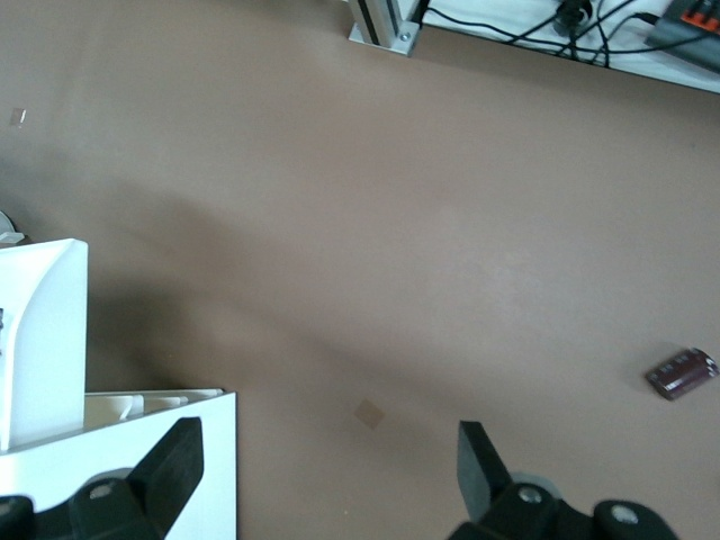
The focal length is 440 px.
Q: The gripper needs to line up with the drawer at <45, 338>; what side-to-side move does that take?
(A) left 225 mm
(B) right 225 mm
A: (A) left 225 mm
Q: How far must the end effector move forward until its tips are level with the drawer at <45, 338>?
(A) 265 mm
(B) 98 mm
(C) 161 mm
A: (C) 161 mm
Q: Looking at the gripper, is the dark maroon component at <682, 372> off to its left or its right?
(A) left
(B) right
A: (B) right
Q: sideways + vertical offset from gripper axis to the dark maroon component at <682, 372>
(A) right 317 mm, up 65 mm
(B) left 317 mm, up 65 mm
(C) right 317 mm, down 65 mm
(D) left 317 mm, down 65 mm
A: (C) right 317 mm, down 65 mm
